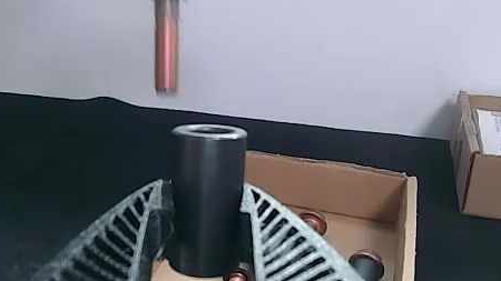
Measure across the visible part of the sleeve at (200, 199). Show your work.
Physical size ≈ 1.7 cm
Edges: (173, 198), (241, 203)
Size in pixels = √((241 − 173)² + (203 − 198)²) = 68 px
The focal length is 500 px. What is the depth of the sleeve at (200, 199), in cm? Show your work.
Distance = focal length × physical size ÷ size in pixels = 500 × 1.7 ÷ 68 = 12.5 cm
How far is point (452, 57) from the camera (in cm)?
41.6
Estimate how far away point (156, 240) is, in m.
0.116
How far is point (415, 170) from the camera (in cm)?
40.8
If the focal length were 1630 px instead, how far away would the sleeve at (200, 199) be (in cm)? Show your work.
Distance = focal length × physical size ÷ size in pixels = 1630 × 1.7 ÷ 68 = 40.8 cm
